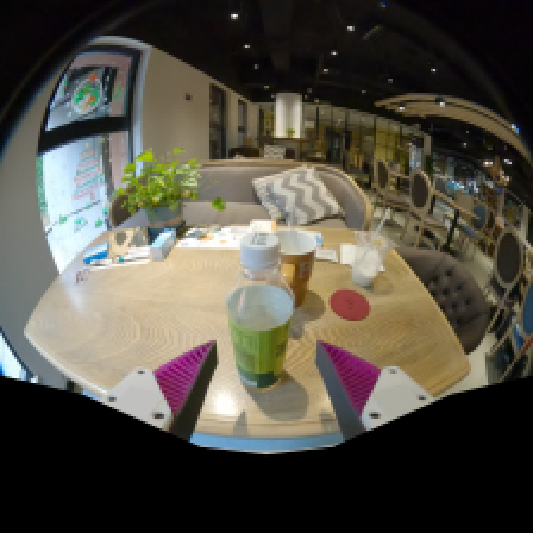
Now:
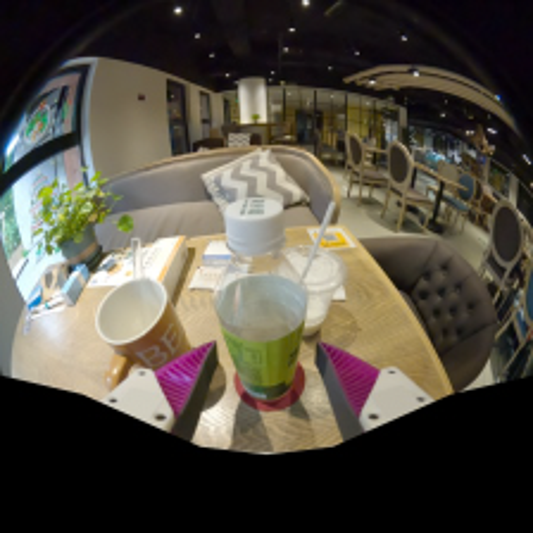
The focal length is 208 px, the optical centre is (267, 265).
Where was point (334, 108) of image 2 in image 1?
[362, 129]
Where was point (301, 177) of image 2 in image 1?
[339, 194]
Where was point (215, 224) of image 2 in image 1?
hidden
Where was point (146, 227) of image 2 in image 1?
[199, 217]
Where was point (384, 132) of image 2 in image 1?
[408, 158]
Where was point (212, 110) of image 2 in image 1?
[248, 120]
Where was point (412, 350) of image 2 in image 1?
[426, 304]
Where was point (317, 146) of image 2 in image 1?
[345, 166]
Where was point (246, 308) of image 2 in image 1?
moved
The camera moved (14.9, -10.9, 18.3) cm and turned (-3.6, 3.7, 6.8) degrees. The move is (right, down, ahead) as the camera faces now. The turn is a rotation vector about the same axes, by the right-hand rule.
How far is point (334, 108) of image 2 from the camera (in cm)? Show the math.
Match in image 1: (362, 129)
Lens distortion: too large to triangulate
Estimated depth ≈ 436.3 cm
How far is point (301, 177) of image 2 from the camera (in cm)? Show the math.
Match in image 1: (339, 194)
Lens distortion: too large to triangulate
Estimated depth ≈ 118.0 cm
